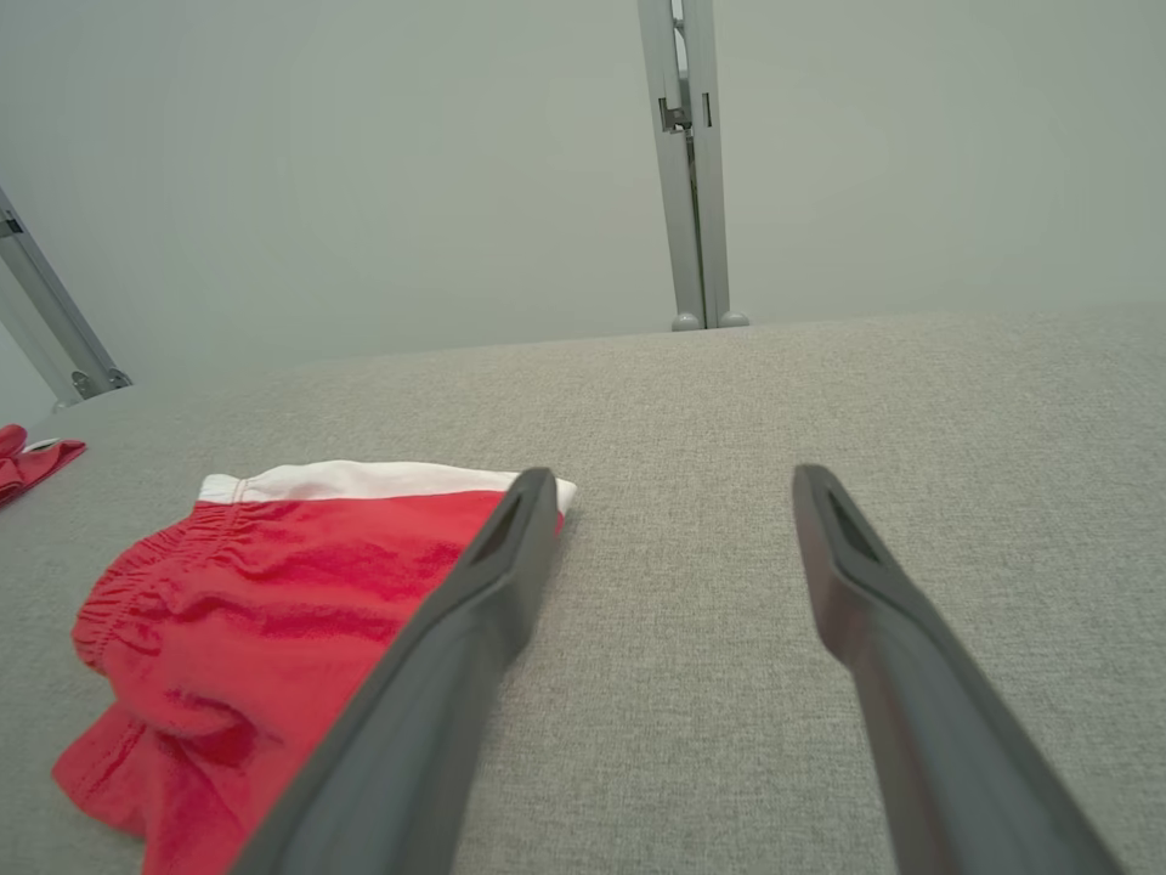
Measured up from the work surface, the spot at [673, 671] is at 0 millimetres.
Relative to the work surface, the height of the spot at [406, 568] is 39 millimetres.
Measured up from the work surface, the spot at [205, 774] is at 22 millimetres.
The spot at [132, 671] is 49 millimetres above the work surface.
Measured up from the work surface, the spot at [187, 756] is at 26 millimetres.
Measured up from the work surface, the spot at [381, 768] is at 144 millimetres.
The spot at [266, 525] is 45 millimetres above the work surface.
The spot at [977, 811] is 137 millimetres above the work surface.
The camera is 201 millimetres above the work surface.
